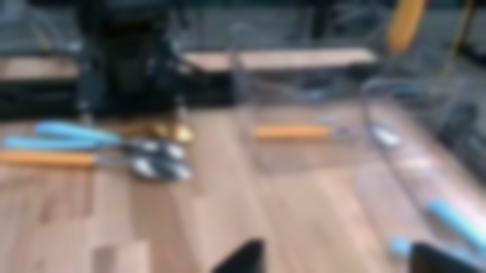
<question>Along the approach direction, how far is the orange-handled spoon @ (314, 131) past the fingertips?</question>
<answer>0.413 m.</answer>
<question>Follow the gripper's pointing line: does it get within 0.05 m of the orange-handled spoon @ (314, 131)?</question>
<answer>No.</answer>
